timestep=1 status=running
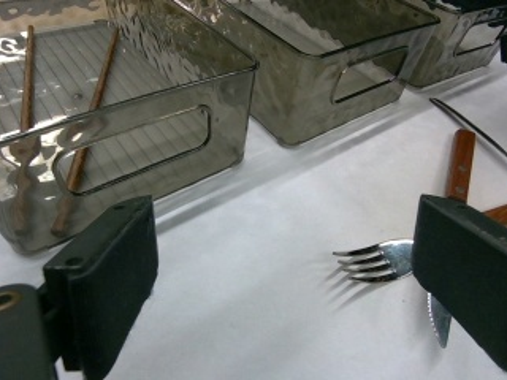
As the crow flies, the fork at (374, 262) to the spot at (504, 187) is 6 inches.
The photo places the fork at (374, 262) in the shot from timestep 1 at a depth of 8 inches.
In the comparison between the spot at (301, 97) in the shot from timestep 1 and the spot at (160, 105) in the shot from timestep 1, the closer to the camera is the spot at (160, 105) in the shot from timestep 1.
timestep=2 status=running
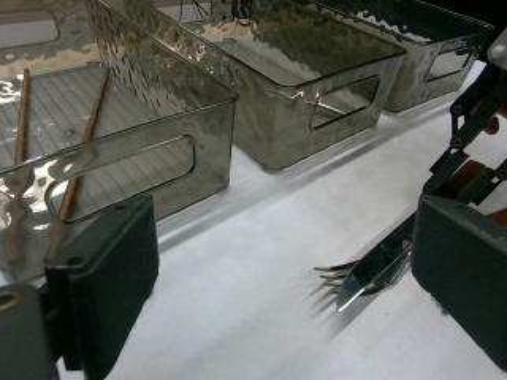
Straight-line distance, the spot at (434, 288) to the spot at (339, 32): 13 inches.
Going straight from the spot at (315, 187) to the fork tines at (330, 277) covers 3 inches.
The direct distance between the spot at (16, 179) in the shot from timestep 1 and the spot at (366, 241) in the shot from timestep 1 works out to 7 inches.
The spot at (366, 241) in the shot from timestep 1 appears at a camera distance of 8 inches.
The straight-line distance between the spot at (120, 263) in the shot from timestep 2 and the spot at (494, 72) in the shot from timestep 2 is 10 inches.
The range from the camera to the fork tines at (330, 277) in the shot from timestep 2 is 8 inches.
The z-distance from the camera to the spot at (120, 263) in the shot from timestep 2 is 3 inches.
